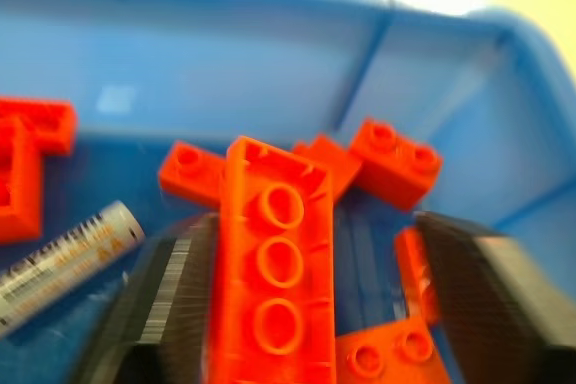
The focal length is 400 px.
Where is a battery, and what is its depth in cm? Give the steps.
Pixel: (52, 267)
Edges: (39, 250), (68, 292)
Size in pixels = √((68 - 39)² + (292 - 250)²) = 51 px
True size ≈ 1.5 cm
Distance from the camera = focal length · true size / size in pixels = 400 · 1.5 / 51 = 11.8 cm
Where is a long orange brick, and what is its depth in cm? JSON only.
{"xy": [278, 271], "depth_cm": 10.1}
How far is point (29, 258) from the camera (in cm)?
11.6
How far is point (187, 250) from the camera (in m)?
0.078
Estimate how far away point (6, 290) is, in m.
0.110
